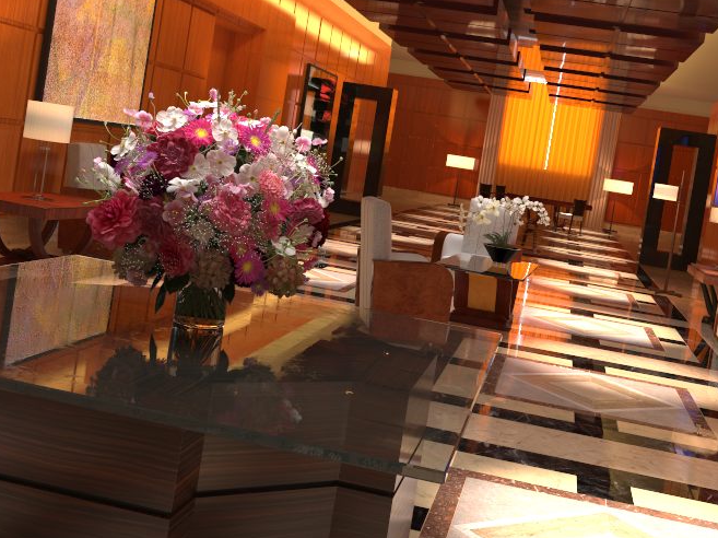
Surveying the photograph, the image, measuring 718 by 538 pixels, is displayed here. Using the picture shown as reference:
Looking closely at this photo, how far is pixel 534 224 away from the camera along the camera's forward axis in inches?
952

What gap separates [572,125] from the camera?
2845cm

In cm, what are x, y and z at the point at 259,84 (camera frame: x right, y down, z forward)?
(-141, -260, 1358)

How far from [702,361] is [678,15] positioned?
14.3 feet

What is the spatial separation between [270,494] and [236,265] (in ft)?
1.84

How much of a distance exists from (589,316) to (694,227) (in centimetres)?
846

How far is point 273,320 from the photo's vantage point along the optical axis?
116 inches

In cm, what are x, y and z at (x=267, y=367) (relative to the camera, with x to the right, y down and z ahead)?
(-22, 23, 235)

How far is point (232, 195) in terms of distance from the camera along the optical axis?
8.04 ft

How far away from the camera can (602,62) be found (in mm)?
15490

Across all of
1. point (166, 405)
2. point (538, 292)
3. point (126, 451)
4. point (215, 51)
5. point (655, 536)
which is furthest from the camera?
point (215, 51)

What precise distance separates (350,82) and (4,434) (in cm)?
1649

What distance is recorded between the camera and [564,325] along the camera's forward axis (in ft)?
28.7

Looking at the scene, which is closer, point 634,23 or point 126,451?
point 126,451

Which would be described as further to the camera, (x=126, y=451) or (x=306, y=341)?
(x=306, y=341)

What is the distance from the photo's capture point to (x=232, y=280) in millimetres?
2561

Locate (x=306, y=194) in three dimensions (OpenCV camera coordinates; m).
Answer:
(-0.16, -0.22, 2.87)

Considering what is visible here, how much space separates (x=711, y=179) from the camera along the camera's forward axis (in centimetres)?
2006

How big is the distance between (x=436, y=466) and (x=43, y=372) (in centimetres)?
83

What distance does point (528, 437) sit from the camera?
4.90 m

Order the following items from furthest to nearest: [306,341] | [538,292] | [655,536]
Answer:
[538,292] > [655,536] > [306,341]

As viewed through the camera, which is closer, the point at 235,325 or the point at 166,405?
the point at 166,405

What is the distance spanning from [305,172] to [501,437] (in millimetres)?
2452
